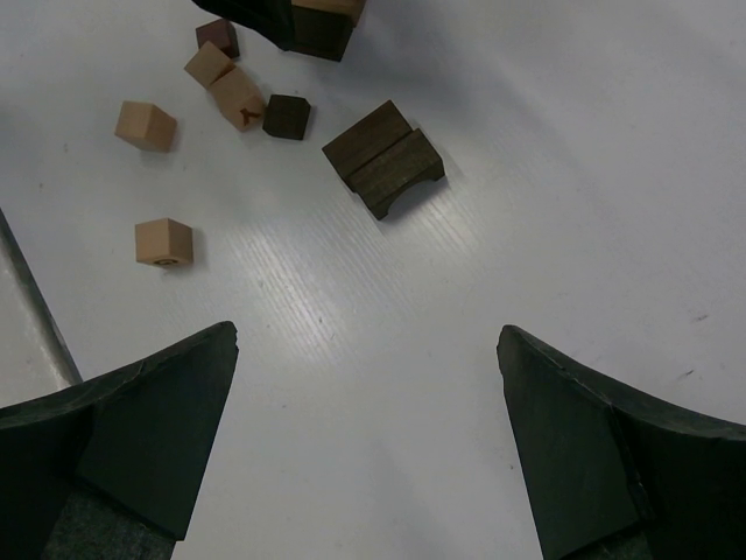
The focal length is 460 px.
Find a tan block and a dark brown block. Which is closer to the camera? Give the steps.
Tan block: at (161, 239), depth ≈ 34.1 cm
Dark brown block: at (218, 32), depth ≈ 37.5 cm
Depths: 34.1 < 37.5
Closer to the camera: tan block
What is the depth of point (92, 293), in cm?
38.1
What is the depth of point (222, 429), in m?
0.339
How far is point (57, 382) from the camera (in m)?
0.372
